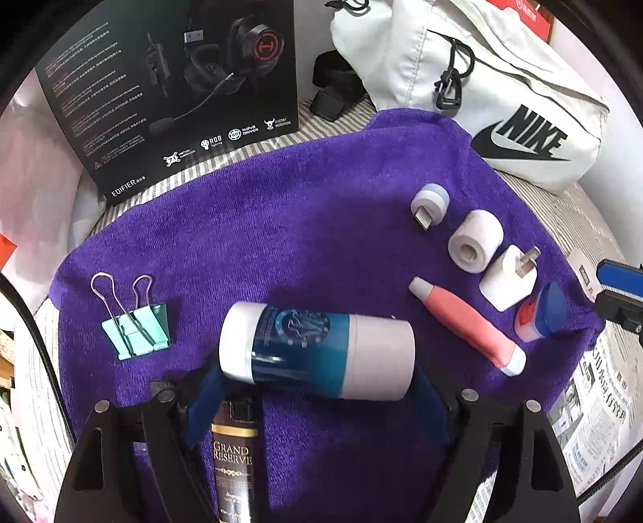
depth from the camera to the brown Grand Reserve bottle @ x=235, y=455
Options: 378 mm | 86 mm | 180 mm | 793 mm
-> 86 mm
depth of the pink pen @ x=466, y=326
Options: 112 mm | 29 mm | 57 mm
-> 112 mm
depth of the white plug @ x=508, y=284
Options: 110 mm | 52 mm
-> 110 mm
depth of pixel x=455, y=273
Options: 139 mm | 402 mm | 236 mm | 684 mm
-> 139 mm
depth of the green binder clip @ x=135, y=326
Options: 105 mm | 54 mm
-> 105 mm
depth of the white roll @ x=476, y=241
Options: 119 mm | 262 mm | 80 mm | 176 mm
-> 119 mm
